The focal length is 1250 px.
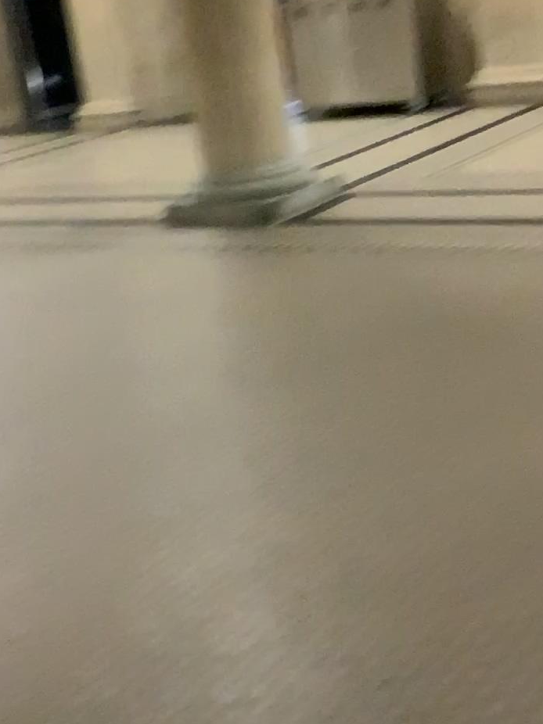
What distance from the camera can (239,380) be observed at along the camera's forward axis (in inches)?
170

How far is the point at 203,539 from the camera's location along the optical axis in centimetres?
316

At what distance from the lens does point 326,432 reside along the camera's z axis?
12.2 ft

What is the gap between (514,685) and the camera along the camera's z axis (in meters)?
2.37

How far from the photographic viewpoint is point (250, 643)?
265 centimetres

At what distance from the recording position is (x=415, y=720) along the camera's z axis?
2.32 m

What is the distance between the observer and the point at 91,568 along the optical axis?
3093 mm

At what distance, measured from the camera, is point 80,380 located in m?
4.56

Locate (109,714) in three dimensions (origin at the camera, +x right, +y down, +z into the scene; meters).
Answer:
(-0.31, 0.67, 2.49)

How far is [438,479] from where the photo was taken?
3283 millimetres
